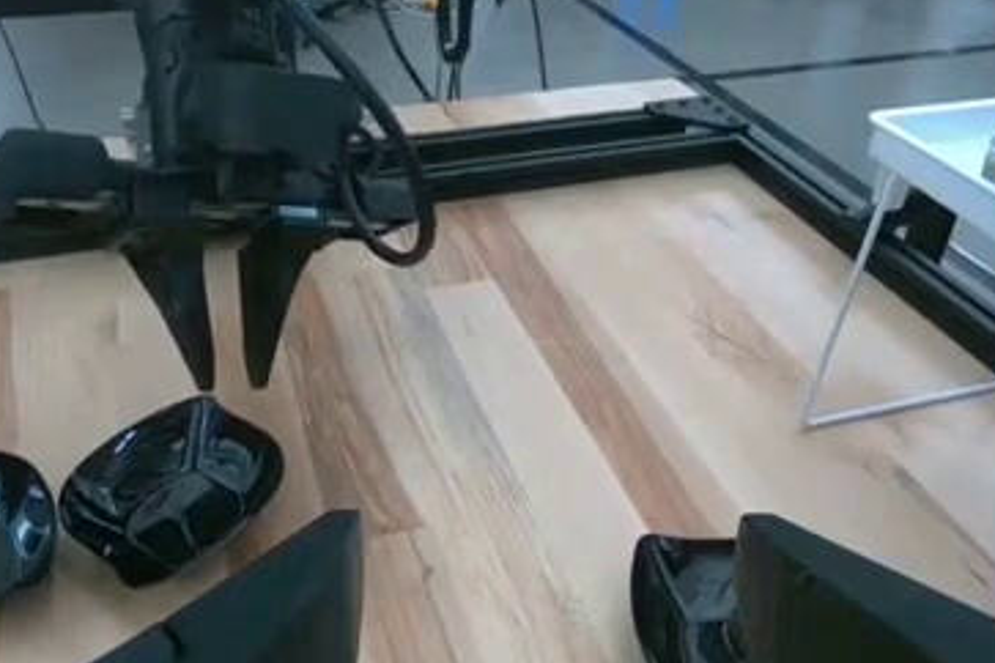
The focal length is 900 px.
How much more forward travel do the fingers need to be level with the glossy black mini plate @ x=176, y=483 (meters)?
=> Approximately 0.238 meters
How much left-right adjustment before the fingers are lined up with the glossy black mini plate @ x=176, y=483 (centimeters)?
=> Left by 13.1 centimeters
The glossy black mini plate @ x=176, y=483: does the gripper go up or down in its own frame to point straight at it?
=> Down
